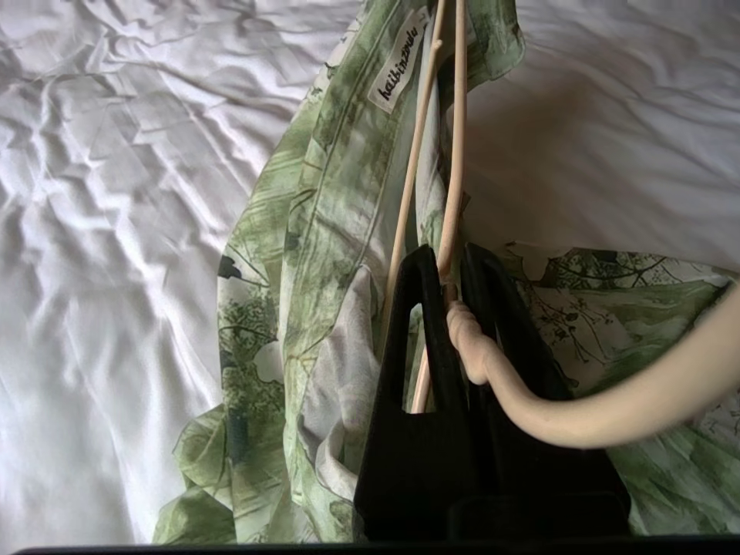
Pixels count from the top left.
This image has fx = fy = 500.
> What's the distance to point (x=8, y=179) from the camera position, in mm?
around 461 mm
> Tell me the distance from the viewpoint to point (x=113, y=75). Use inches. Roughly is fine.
around 21 in
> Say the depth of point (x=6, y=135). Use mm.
around 489 mm
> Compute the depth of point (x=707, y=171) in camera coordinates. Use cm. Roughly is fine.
around 40 cm
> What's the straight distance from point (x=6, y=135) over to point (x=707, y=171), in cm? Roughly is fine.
around 63 cm
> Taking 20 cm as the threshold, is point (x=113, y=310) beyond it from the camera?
yes
